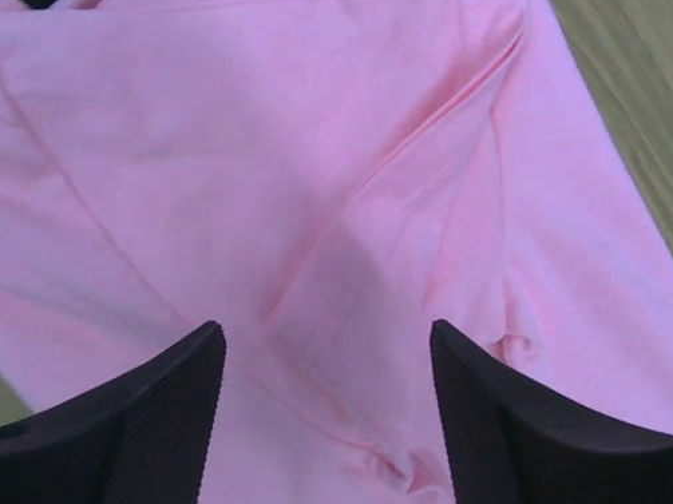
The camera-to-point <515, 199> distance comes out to 20.4 cm.
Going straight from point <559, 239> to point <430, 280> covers 5.5 cm.
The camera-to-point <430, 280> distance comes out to 20.3 cm.
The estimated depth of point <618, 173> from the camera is 21.1 cm.
